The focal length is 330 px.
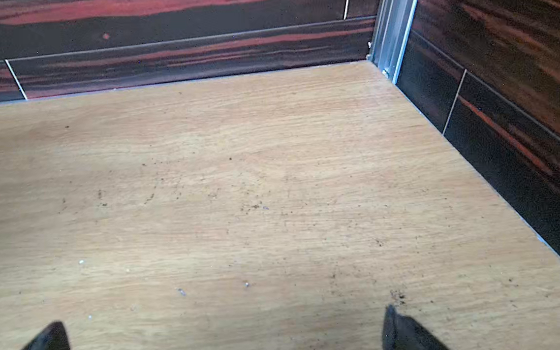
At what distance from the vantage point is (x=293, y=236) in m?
0.26

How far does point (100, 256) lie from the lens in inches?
9.09

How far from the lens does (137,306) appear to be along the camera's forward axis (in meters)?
0.21

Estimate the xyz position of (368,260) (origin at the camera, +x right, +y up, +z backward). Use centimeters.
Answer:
(5.8, -5.4, -24.8)

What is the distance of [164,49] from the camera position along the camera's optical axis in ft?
1.36

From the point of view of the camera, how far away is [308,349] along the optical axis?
0.20m

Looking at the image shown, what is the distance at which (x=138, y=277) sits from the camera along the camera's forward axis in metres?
0.22

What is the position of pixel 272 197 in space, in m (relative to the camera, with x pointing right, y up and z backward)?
(-0.008, -0.017, -0.283)

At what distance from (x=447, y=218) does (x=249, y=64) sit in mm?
301

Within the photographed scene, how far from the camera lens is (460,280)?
245 millimetres

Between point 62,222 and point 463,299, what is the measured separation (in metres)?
0.29

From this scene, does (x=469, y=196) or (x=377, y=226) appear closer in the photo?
(x=377, y=226)

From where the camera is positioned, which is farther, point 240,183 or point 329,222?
point 240,183

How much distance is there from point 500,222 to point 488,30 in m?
0.18

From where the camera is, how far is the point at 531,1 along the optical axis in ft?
1.03

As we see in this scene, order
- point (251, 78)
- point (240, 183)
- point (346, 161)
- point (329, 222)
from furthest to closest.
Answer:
point (251, 78) > point (346, 161) > point (240, 183) > point (329, 222)

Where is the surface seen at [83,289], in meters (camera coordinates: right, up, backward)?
(-0.135, -0.073, -0.212)

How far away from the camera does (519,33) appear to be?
1.082ft

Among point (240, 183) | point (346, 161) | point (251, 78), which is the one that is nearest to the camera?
point (240, 183)

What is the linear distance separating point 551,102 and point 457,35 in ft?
0.40

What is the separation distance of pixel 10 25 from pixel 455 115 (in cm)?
54.2

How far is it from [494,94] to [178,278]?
0.34 metres
